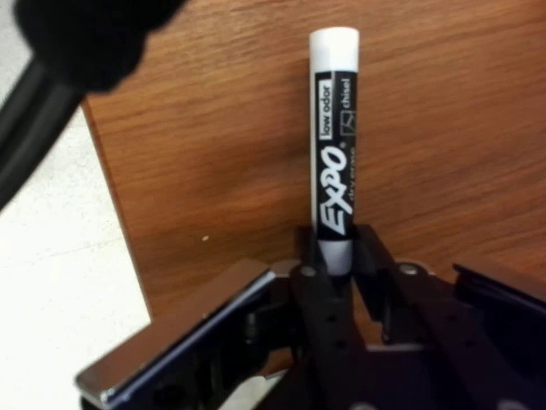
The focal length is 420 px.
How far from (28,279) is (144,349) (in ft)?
3.150

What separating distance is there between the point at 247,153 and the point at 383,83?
67 millimetres

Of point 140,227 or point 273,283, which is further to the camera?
point 140,227

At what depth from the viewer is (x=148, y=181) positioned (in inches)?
7.29

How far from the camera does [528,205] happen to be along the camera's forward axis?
197 millimetres

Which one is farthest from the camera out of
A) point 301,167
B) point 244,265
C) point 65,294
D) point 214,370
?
point 65,294

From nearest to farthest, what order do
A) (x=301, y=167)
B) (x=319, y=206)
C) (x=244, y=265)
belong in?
(x=244, y=265), (x=319, y=206), (x=301, y=167)

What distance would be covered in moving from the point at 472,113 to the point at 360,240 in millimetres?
82

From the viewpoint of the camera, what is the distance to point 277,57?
0.584ft

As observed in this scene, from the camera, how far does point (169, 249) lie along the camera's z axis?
0.192 metres

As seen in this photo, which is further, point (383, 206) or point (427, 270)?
point (383, 206)

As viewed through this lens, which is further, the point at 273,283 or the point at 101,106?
the point at 101,106

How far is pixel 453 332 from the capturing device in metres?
0.093

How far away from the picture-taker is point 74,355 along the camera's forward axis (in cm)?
94.0

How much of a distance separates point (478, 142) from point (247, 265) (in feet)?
0.420

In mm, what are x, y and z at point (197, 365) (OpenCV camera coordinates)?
(-17, 36, 93)

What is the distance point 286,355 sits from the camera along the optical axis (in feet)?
0.669

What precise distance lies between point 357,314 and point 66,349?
3.057 feet

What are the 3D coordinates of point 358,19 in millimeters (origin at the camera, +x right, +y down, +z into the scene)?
(36, -78, 177)

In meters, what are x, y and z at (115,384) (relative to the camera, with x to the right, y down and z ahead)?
(-0.031, 0.036, 0.082)

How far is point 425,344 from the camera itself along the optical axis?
98mm

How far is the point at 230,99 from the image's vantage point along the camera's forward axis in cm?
18.0

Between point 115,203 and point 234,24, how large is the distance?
0.094 meters
